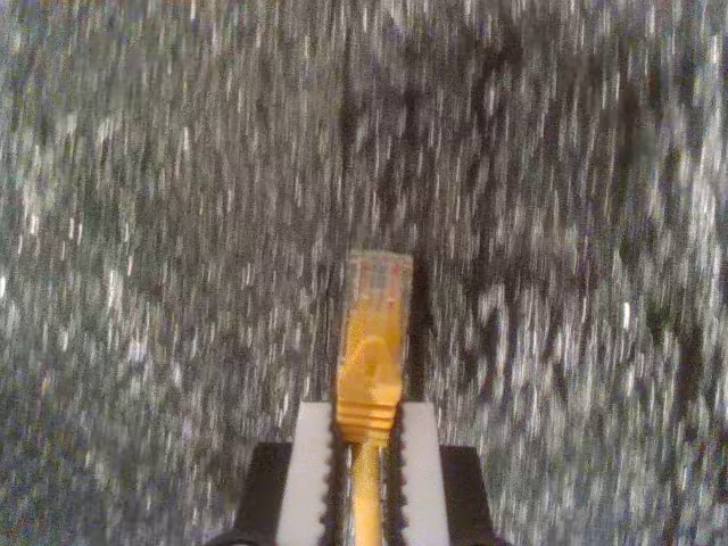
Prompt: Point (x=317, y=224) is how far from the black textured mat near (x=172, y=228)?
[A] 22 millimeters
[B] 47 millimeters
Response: B

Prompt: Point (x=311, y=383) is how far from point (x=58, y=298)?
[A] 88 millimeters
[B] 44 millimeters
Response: A

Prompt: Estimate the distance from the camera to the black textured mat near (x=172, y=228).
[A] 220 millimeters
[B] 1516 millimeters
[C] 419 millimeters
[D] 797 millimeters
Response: A

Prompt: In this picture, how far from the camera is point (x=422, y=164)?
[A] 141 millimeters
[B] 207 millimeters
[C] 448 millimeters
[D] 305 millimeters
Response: B

